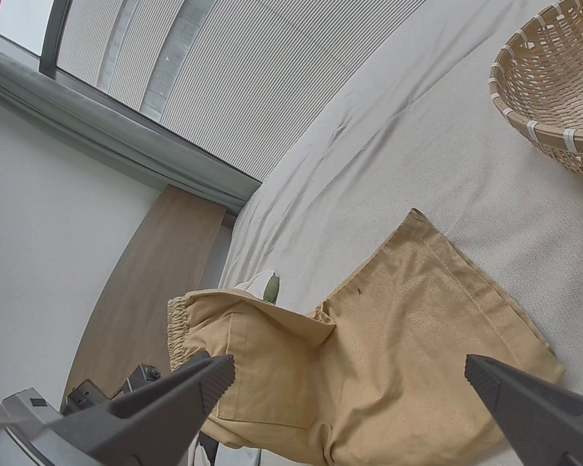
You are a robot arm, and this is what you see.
camera range to the surface at (272, 9) - 90.4cm
the surface at (232, 109) depth from viewpoint - 125.6cm
the surface at (134, 300) depth value - 101.0cm
the surface at (467, 105) depth (from camera) - 28.3cm
point-to-point distance the surface at (232, 109)–the surface at (205, 391) - 140.3cm
the surface at (135, 112) camera range - 130.3cm
the surface at (467, 105) to the surface at (464, 45) straight line - 20.2cm
